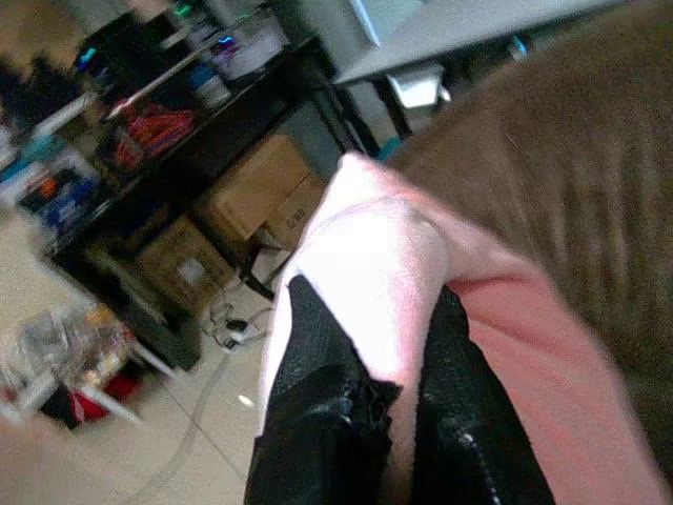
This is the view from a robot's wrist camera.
Prompt: What distance is the spot at pixel column 542, row 229 from the camera at?
A. 100.9 cm
B. 48.1 cm
Response: B. 48.1 cm

Prompt: the spot at pixel column 427, row 130 or the spot at pixel column 633, row 238 nearer to camera
A. the spot at pixel column 427, row 130
B. the spot at pixel column 633, row 238
Response: B. the spot at pixel column 633, row 238

Prompt: Which is the closer of the two, the spot at pixel column 402, row 356 or the spot at pixel column 516, row 202?
A. the spot at pixel column 402, row 356
B. the spot at pixel column 516, row 202
Response: A. the spot at pixel column 402, row 356

